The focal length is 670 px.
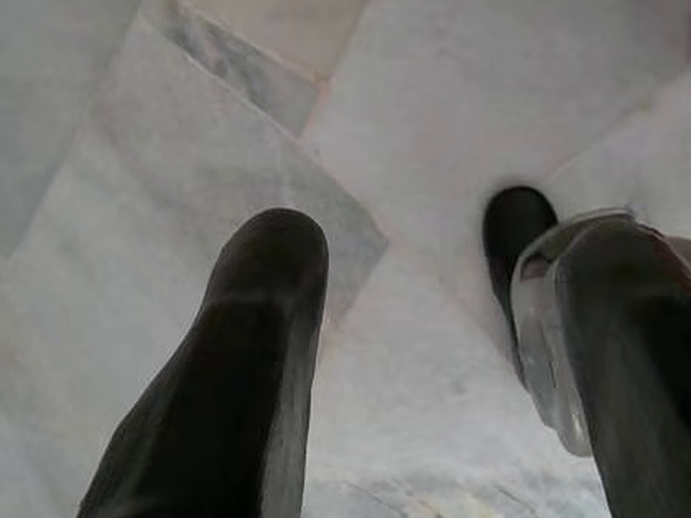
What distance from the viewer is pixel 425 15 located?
23.77 inches

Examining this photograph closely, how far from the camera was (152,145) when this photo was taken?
680 millimetres

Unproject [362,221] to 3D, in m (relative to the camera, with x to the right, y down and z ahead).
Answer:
(0.016, -0.037, 0.646)

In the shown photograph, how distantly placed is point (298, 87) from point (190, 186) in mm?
148

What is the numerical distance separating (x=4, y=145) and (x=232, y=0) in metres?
0.288

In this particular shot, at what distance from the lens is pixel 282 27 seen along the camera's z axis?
63.3 cm

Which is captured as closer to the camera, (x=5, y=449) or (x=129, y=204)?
(x=129, y=204)

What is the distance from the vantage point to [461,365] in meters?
0.646

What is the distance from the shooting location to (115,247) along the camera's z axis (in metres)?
0.708

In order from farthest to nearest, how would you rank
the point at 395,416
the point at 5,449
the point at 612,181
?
the point at 5,449, the point at 395,416, the point at 612,181

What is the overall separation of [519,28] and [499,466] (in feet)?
1.364

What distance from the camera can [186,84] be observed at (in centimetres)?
66.2

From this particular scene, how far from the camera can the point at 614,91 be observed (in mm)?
581

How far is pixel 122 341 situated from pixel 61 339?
7.1 centimetres

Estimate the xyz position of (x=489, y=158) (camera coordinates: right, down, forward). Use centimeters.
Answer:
(13.3, -9.3, 61.2)

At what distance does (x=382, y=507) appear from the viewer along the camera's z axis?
2.259 feet

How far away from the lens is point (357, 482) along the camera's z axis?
0.690m

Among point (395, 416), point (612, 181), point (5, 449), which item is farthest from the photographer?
point (5, 449)

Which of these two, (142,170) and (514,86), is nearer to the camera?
(514,86)

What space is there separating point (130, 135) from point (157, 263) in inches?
5.19

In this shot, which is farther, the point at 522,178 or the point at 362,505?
the point at 362,505

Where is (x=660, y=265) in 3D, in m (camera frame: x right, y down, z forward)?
(0.040, 0.001, 0.083)

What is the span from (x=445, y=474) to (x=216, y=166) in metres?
0.379
